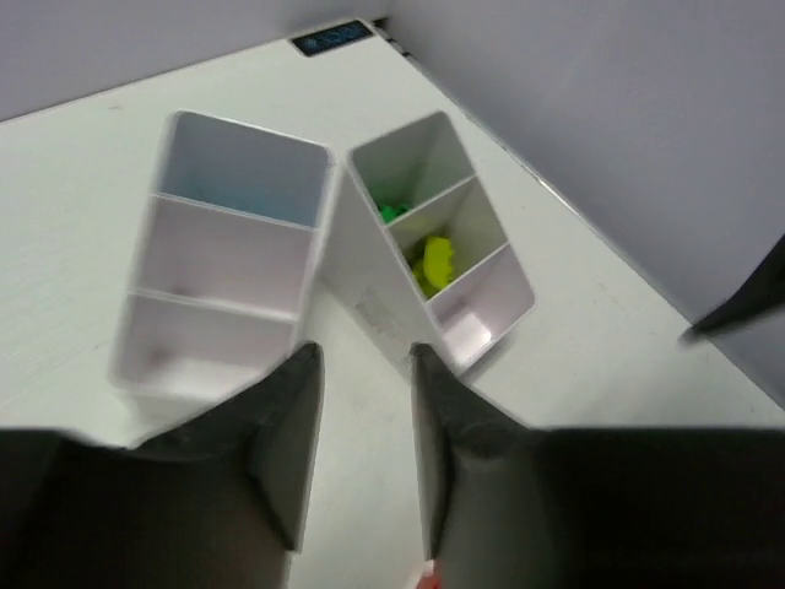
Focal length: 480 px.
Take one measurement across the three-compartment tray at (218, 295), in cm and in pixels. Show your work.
Actual size ≈ 9.7 cm
Opposite edges: (139, 254), (310, 294)
Size in the image = √((310 - 139)² + (294 - 254)²) = 176 px
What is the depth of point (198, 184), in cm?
32.3
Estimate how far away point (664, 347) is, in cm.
47.1
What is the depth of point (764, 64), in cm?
39.7
